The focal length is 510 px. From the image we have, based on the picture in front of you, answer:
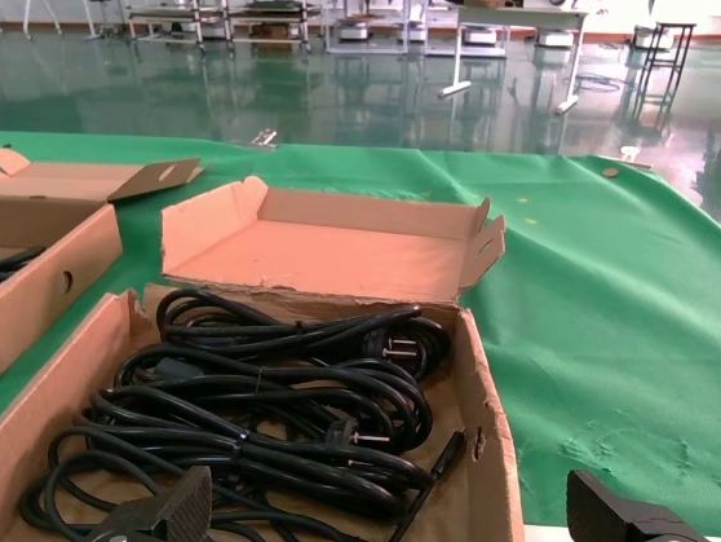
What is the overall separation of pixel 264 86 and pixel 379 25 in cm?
182.2

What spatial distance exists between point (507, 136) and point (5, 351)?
3.043 metres

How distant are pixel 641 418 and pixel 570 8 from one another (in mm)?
3260

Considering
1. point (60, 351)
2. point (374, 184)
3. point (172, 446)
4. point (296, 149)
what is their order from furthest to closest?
point (296, 149) → point (374, 184) → point (60, 351) → point (172, 446)

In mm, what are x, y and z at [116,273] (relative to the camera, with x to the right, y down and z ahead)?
(-222, 2, 465)

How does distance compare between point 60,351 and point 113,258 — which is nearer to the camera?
point 60,351

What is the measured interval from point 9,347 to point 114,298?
0.284ft

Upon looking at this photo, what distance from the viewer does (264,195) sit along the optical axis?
1.868 feet

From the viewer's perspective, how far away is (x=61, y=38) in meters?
5.591

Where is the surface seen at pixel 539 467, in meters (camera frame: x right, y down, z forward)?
(0.101, 0.110, 0.280)

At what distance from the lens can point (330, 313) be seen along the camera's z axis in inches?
14.20

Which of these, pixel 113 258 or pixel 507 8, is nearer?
pixel 113 258

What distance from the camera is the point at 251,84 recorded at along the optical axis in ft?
13.607

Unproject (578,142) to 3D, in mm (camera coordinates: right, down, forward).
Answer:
(1279, -752, 2933)

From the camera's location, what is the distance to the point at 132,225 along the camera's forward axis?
21.13 inches

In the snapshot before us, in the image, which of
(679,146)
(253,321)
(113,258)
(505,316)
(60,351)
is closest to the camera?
(60,351)

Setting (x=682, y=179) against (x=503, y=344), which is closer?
(x=503, y=344)

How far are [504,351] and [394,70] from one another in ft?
14.608

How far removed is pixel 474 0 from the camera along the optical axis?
3180 mm

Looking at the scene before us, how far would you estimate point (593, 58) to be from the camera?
455.8cm

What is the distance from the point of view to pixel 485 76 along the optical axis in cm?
418.0

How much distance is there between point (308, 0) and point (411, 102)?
2.387 m

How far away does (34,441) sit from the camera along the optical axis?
27.0cm
